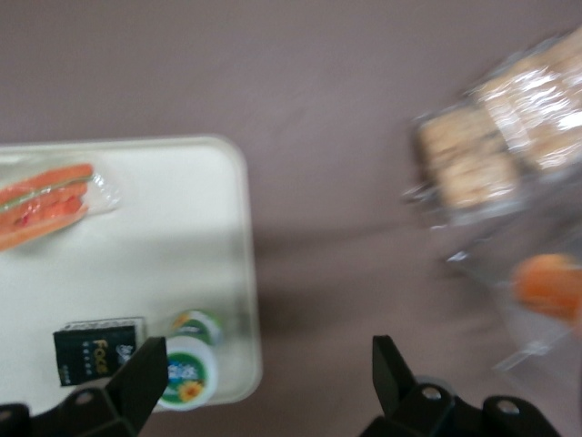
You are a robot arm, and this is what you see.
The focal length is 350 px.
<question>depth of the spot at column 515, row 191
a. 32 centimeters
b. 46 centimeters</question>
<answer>a</answer>
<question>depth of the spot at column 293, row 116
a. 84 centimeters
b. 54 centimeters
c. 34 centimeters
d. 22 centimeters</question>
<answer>c</answer>
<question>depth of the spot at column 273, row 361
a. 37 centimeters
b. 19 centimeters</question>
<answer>a</answer>
